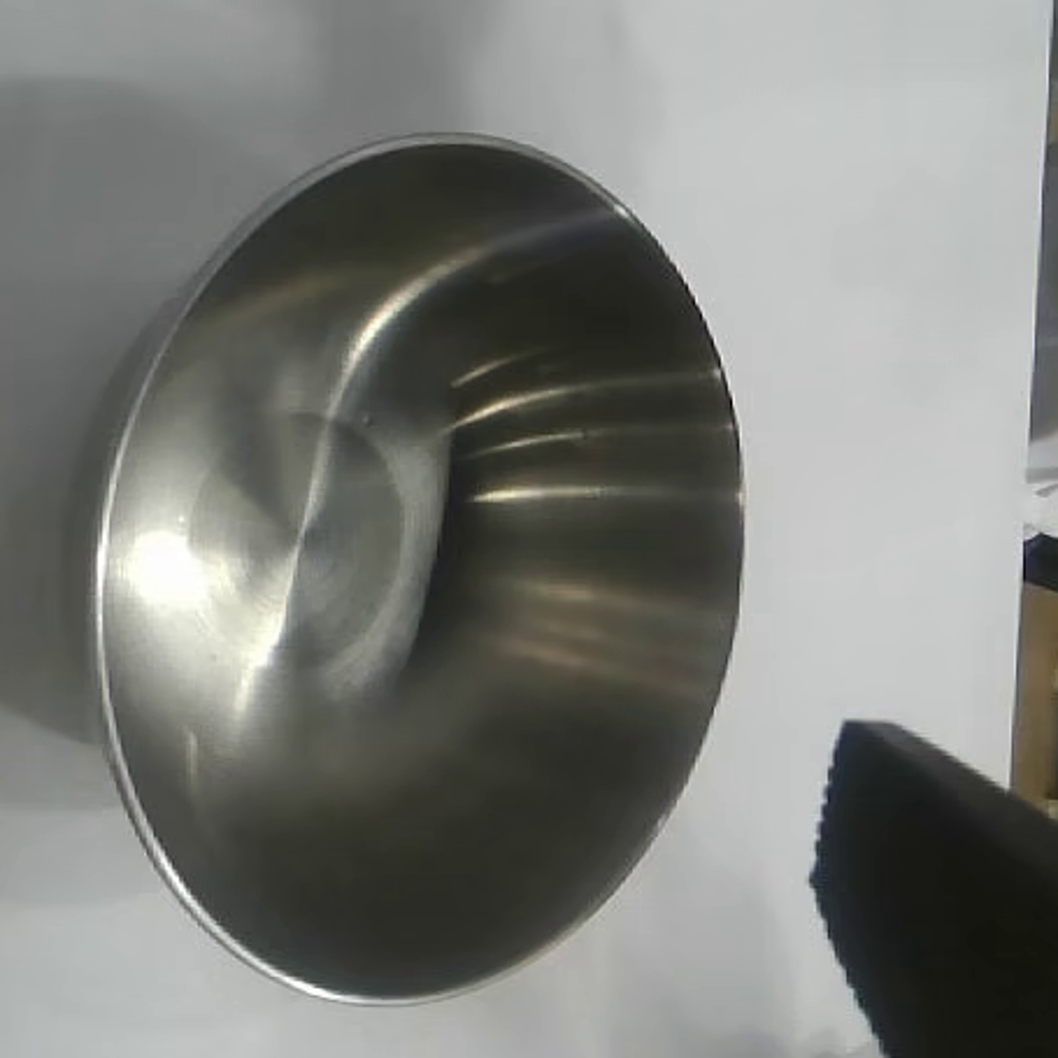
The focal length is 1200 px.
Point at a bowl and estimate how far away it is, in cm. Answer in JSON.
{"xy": [424, 561], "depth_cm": 38.4}
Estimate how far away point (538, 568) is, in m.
0.37
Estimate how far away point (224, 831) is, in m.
0.33
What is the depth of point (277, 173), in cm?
37.3
